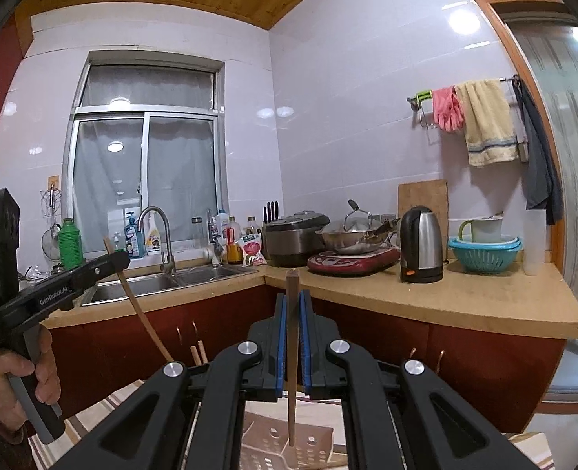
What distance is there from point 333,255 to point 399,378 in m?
0.915

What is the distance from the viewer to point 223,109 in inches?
60.92

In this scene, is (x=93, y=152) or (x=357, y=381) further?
(x=93, y=152)

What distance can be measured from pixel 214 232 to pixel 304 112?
1028 millimetres

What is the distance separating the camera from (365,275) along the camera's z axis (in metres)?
0.838

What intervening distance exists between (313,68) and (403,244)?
56.33 inches

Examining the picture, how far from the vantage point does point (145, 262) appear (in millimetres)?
1215

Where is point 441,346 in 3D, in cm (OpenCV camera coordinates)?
(37.2, 26.9, 45.4)

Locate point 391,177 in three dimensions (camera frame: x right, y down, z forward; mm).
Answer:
(515, -294, 1119)

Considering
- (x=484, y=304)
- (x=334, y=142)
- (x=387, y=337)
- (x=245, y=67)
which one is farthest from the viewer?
(x=245, y=67)

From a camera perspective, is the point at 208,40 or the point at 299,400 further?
the point at 208,40

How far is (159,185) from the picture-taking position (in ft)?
4.758

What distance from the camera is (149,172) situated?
4.614 ft

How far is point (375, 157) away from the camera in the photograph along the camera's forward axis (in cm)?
117.3

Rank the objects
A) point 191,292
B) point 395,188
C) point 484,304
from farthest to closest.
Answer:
point 395,188 > point 191,292 > point 484,304

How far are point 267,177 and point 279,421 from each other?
5.421 ft

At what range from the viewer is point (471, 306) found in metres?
0.420

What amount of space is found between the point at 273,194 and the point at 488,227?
56.78 inches

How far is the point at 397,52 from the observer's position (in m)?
0.921

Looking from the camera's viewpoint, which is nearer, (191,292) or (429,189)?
(191,292)

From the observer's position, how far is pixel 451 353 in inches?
16.92

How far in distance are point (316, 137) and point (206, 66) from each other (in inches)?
43.64

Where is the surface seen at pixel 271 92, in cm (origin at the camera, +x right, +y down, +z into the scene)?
(-15.3, -120.5, 178.5)
